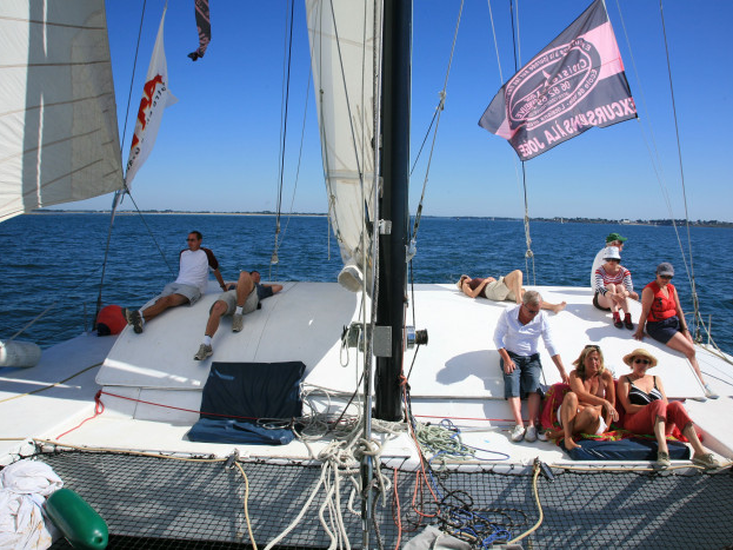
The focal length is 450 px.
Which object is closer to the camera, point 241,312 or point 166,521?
point 166,521

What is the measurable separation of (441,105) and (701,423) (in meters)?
3.50

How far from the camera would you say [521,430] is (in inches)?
148

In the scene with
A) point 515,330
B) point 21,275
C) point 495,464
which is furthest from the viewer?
point 21,275

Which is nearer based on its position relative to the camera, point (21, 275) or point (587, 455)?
point (587, 455)

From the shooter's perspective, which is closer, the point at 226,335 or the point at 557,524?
the point at 557,524

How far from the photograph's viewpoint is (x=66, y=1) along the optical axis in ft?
14.0

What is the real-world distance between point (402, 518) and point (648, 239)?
74135 millimetres

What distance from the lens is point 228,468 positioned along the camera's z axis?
3.22 metres

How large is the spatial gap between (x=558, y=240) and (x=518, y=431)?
5328 centimetres

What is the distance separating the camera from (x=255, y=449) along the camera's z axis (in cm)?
351

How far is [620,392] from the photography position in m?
3.77

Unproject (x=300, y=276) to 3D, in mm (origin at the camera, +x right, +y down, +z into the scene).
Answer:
(-2288, 39, 15928)

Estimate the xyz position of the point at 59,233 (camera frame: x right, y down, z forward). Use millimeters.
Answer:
(-31003, -4168, 46954)

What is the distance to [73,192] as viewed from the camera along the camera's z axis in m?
4.71

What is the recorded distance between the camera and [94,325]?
650cm

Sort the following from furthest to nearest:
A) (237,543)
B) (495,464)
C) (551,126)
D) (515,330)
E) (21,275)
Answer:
(21,275) → (551,126) → (515,330) → (495,464) → (237,543)

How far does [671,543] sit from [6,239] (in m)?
46.1

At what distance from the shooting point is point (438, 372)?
14.7 feet

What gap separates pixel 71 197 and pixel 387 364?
3.77m

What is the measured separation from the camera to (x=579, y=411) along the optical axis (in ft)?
11.8

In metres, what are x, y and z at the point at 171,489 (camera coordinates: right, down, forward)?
(-1.31, 1.44, 3.09)

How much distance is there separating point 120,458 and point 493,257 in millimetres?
25287
